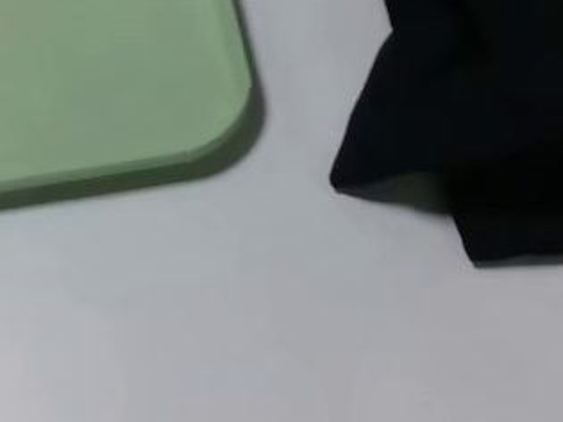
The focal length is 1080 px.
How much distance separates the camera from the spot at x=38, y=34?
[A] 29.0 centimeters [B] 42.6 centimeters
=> B
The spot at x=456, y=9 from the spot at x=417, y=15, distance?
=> 1.5 centimeters
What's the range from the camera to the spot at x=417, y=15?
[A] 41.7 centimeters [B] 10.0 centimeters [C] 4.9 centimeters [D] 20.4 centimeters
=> A
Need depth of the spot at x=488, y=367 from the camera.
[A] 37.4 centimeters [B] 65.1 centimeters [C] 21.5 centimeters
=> A
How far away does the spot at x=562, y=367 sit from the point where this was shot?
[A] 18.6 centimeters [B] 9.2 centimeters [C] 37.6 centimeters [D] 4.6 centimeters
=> C
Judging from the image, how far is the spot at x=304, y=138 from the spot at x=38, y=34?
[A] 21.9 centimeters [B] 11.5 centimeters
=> B
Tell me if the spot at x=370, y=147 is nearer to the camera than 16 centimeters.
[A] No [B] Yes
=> A
